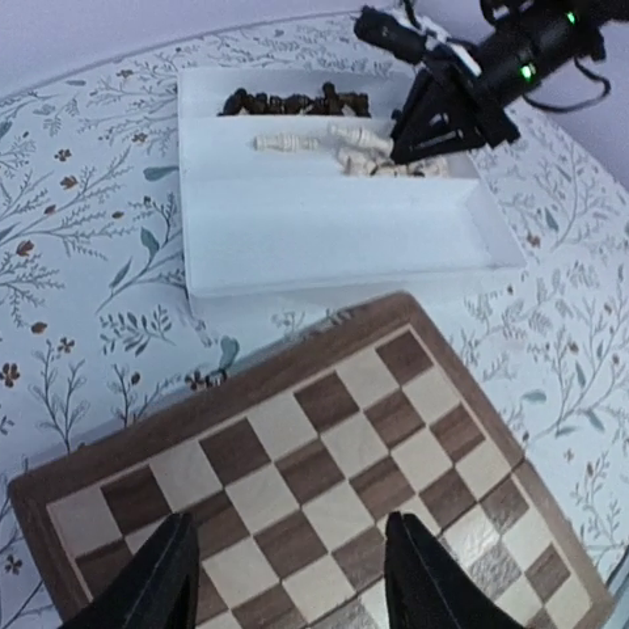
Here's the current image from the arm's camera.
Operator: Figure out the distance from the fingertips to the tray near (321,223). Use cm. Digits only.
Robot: 28.9
